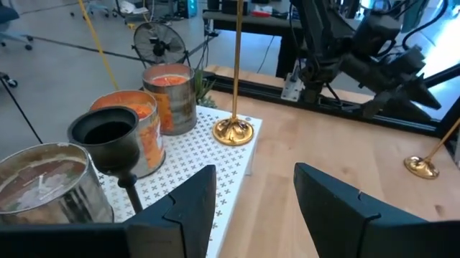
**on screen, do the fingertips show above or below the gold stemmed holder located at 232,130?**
Below

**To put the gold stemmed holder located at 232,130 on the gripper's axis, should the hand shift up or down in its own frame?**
Down

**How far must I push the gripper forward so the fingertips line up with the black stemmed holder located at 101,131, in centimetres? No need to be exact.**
2 cm

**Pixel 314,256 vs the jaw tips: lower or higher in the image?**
Lower

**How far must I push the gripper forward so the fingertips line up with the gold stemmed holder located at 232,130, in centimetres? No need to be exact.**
24 cm

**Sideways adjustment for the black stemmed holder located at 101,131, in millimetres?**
Left 79 mm

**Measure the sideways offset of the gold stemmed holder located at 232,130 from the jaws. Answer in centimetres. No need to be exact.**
Left 1 cm

